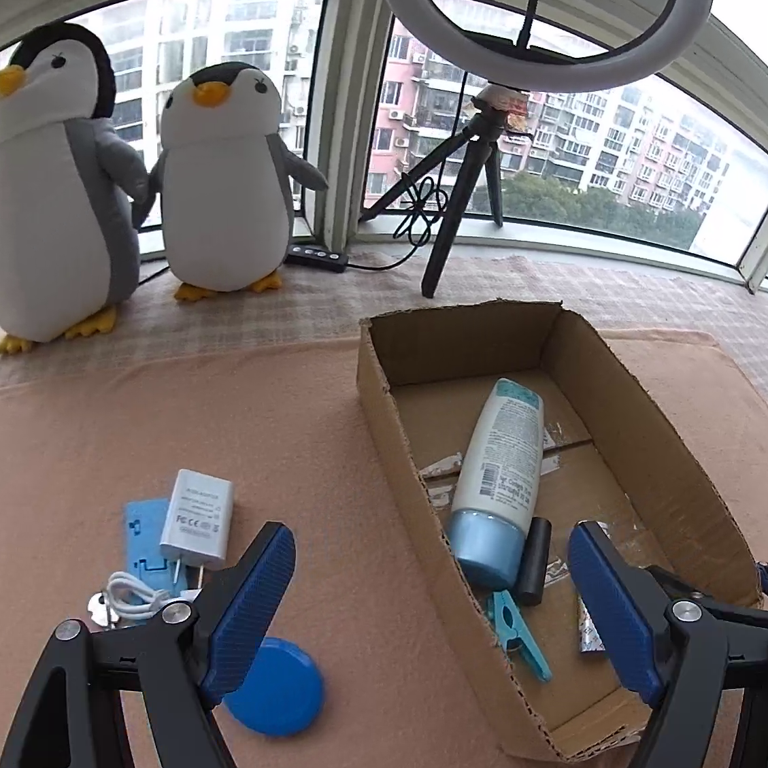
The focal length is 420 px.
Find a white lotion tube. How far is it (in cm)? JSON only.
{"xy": [497, 465], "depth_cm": 22.7}
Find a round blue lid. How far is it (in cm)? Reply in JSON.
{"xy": [281, 692], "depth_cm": 14.6}
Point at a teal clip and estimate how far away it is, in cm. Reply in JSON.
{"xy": [519, 632], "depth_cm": 18.0}
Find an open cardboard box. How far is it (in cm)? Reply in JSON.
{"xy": [372, 371], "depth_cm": 22.2}
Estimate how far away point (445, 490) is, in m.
0.243
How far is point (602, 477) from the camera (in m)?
0.275
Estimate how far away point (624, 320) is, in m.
0.447
